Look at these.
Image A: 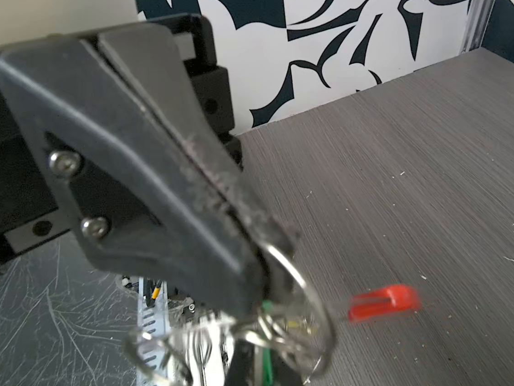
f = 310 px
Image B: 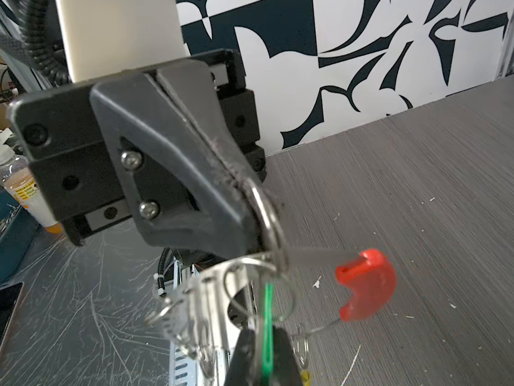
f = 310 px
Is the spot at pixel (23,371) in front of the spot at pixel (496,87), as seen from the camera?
yes
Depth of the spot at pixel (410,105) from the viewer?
77.5 centimetres
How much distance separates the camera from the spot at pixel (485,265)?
43.2 centimetres
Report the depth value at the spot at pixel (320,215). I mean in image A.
50.2 centimetres
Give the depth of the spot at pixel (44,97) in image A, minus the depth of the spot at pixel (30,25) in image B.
-7.7 centimetres
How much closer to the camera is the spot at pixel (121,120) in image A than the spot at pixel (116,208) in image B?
7.8 centimetres
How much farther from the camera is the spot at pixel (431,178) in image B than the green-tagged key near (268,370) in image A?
47.5 centimetres
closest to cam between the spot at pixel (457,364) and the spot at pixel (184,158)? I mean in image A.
the spot at pixel (184,158)
